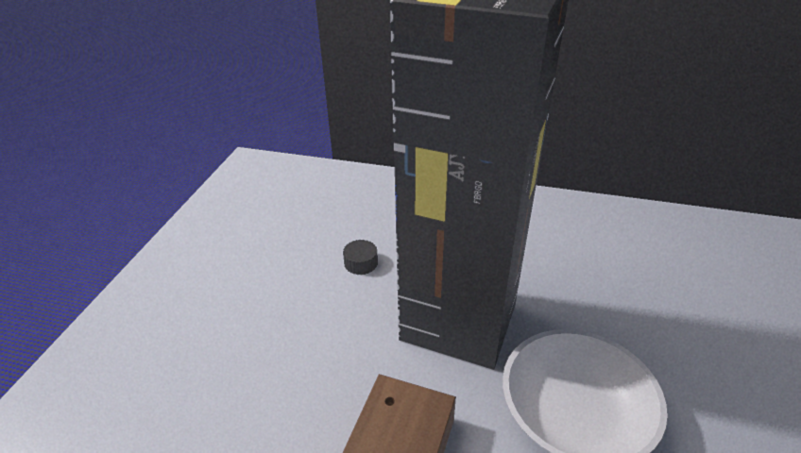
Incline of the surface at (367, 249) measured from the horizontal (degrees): 0
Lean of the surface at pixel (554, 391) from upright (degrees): 90
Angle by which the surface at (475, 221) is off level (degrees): 90
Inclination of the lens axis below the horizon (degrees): 39
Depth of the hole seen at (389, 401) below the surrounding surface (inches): 0.2
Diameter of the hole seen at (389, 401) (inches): 0.2
